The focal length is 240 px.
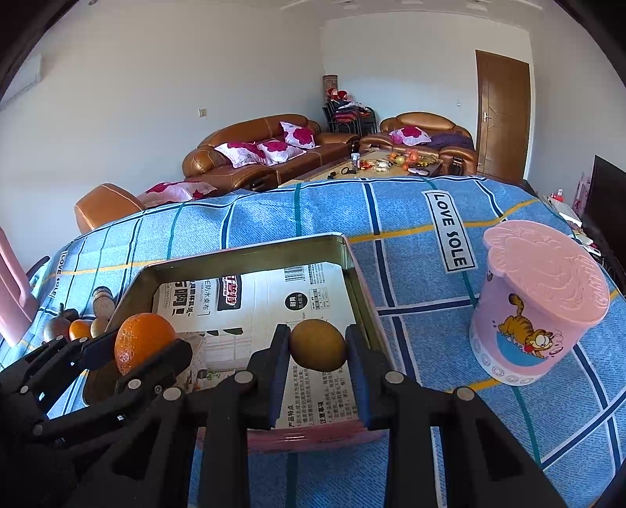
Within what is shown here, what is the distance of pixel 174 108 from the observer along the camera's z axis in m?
1.702

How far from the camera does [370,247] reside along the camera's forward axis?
8.82 inches

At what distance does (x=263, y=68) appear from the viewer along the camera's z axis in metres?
2.291

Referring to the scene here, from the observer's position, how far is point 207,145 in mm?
2029

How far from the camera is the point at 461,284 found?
192 millimetres

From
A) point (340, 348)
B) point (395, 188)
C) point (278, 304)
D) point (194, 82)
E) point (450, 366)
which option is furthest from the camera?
point (194, 82)

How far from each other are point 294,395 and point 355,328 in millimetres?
65

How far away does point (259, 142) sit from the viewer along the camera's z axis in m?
2.327

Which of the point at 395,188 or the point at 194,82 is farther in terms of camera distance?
the point at 194,82

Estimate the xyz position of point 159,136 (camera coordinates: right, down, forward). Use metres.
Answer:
(-1.524, -1.287, 1.709)

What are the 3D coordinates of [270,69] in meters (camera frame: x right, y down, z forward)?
(-0.610, -2.719, 2.397)

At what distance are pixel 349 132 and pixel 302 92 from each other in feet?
3.289

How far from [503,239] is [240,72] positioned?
3.256m

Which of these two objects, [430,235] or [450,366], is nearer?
[450,366]

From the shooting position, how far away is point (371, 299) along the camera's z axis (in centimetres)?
13.4

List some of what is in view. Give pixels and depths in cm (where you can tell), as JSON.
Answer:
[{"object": "small brownish-yellow round fruit", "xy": [317, 344], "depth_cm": 10.6}, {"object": "pink lidded cup", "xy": [535, 305]}]

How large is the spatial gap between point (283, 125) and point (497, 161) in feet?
10.559

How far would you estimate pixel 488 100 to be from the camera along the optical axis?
218.0 centimetres
